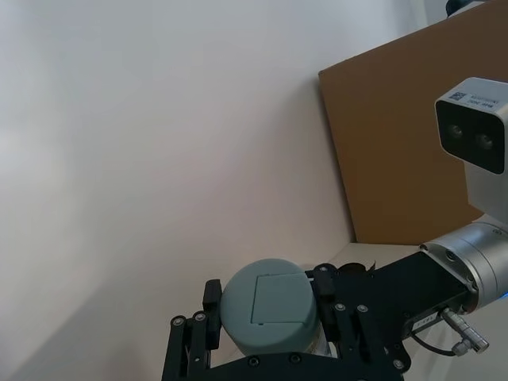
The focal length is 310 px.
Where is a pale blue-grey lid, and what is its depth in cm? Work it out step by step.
Location: (268, 315)
Opposite edges: (221, 309), (314, 303)
Size in the image = √((314 − 221)² + (309 − 303)²) = 93 px
True size ≈ 4.8 cm
Distance from the camera = focal length × true size / size in the image = 310 × 4.8 / 93 = 16.0 cm
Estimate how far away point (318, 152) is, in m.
0.844
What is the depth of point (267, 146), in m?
0.715
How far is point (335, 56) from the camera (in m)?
0.919
